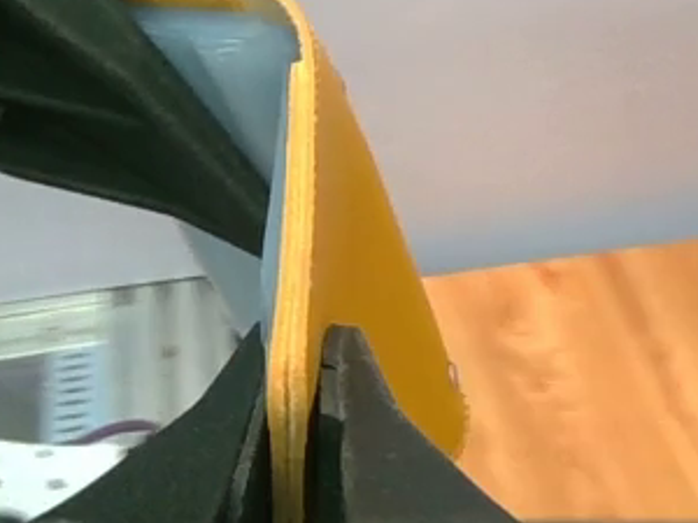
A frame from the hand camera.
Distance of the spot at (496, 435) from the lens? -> 652 mm.
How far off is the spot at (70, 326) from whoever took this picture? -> 739 mm.
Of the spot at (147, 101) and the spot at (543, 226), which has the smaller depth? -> The spot at (147, 101).
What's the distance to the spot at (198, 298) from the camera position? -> 762 mm.
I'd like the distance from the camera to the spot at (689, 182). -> 791 mm.
